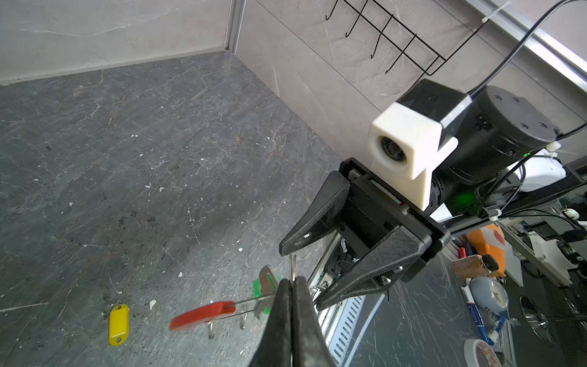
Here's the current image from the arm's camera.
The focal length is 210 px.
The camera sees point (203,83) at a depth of 64.7 centimeters.
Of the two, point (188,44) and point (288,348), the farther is point (188,44).
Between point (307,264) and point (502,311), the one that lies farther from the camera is point (502,311).
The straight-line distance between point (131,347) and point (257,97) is 65.6 centimeters.
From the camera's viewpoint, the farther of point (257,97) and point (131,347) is point (257,97).
